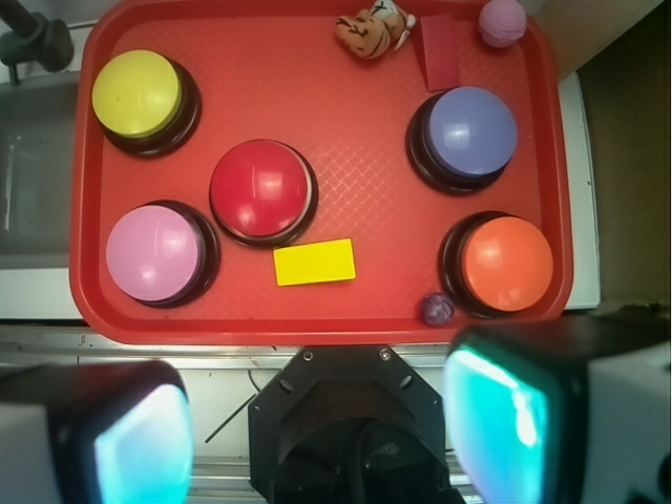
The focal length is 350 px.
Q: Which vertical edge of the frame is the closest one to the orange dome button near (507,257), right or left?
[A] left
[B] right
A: B
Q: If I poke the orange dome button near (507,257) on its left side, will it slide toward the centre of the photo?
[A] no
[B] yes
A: A
